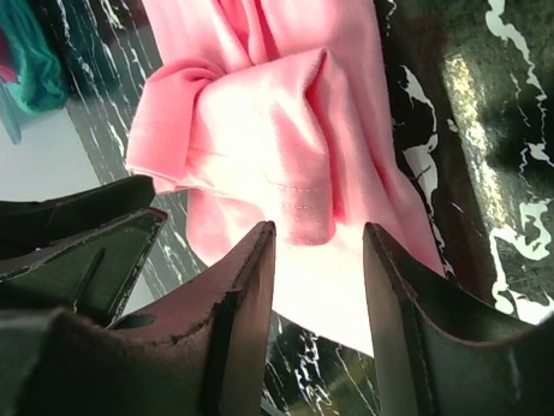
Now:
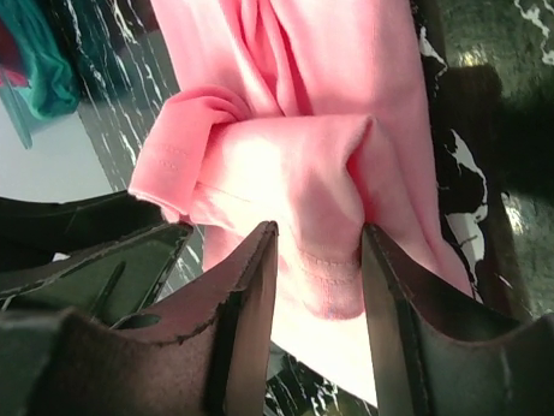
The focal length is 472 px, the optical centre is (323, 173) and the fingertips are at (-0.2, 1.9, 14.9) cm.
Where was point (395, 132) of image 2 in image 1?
[351, 67]
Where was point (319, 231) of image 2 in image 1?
[286, 162]
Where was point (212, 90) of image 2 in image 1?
[192, 62]
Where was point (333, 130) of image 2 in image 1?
[293, 65]
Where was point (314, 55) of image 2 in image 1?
[281, 10]
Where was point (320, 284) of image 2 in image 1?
[289, 211]
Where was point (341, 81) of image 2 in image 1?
[305, 28]
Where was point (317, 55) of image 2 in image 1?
[284, 9]
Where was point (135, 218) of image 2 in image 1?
[116, 207]
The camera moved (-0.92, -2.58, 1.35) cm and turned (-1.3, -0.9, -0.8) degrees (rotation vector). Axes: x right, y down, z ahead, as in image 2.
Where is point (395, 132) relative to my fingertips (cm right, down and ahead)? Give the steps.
Match in image 1: (351, 67)
Lens distortion: small
With the camera's turn undone = (351, 67) rotated by (1.3, 0.9, 0.8) degrees = (360, 56)
Parallax in y = 56 - 132 = -76 px
Pixels from centre = 56 - 173 = -117 px
Depth = (focal length * move down - pixels from centre * move ahead) / parallax = (472 * (-2.58) - (-117) * 1.35) / (-76) = (-1217.76 - (-157.95)) / (-76) = -1059.81 / (-76) = 13.9 cm
Right of the camera = (x - centre x) * depth / focal length = (395 - 323) * 13.9 / 472 = 2.1 cm
Down from the camera = (y - centre y) * depth / focal length = (132 - 173) * 13.9 / 472 = -1.2 cm
From the fingertips = (right, down, depth) - fingertips = (2.1, -1.2, 13.9) - (-0.2, 1.9, 14.9) = (2.3, -3.1, -1.0) cm
Would the fingertips close on that exact spot? no
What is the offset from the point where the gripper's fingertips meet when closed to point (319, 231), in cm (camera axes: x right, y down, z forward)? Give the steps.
Match in image 1: (286, 162)
Lens distortion: small
With the camera's turn undone = (286, 162) rotated by (1.3, 0.9, 0.8) degrees = (294, 151)
Parallax in y = 151 - 231 = -80 px
Pixels from centre = 151 - 173 = -22 px
Depth = (focal length * move down - pixels from centre * move ahead) / parallax = (472 * (-2.58) - (-22) * 1.35) / (-80) = (-1217.76 - (-29.7)) / (-80) = -1188.06 / (-80) = 14.9 cm
Right of the camera = (x - centre x) * depth / focal length = (319 - 323) * 14.9 / 472 = -0.1 cm
Down from the camera = (y - centre y) * depth / focal length = (231 - 173) * 14.9 / 472 = 1.8 cm
From the fingertips = (right, down, depth) - fingertips = (-0.1, 1.8, 14.9) - (-0.2, 1.9, 14.9) = (0.1, -0.1, 0.0) cm
Would the fingertips close on that exact spot? yes
